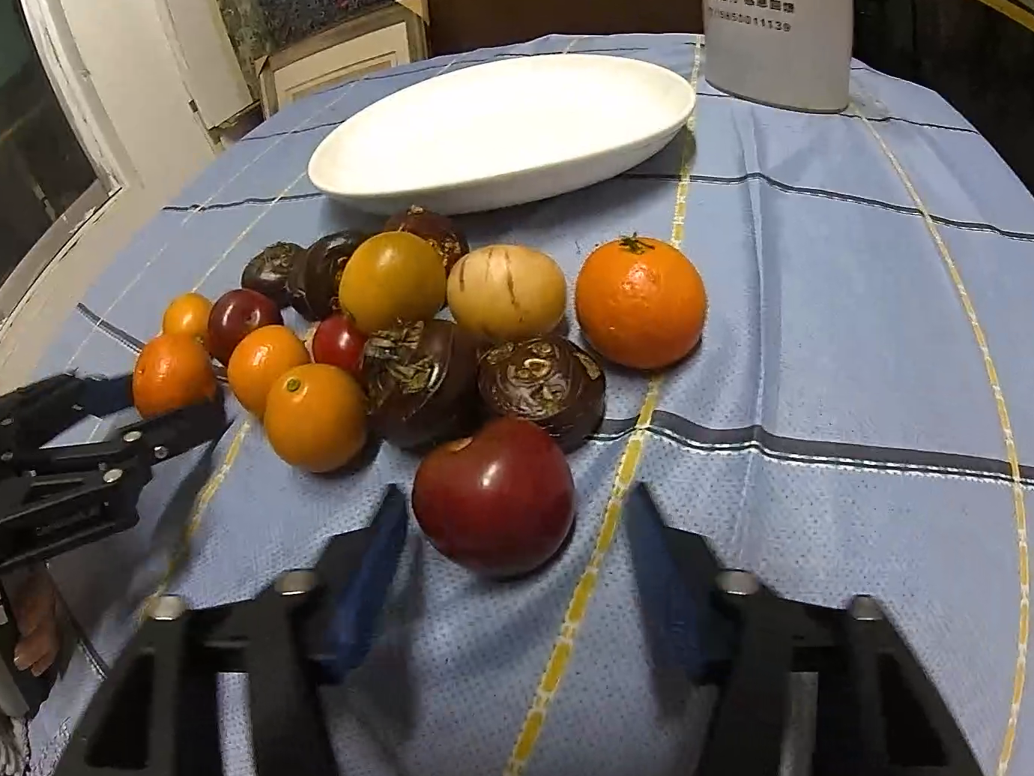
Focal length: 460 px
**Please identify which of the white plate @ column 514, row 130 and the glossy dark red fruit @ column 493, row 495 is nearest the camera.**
Looks like the glossy dark red fruit.

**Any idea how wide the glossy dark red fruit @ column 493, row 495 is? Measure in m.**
Approximately 0.038 m.

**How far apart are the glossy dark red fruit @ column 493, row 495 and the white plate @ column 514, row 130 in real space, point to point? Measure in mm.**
The distance is about 280 mm.

